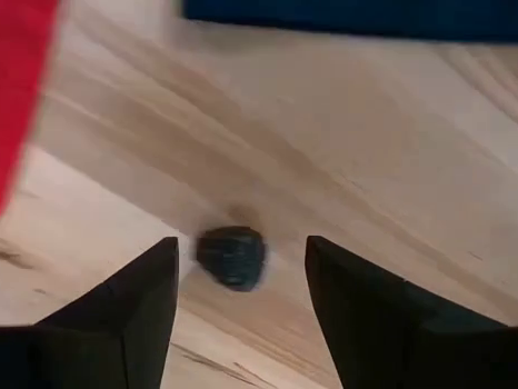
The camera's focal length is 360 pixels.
am I lined up on the small dark berry to within 2.8 centimeters
Yes or no? Yes
What distance separates the small dark berry from the camera? (in cm) Round it. About 13 centimeters
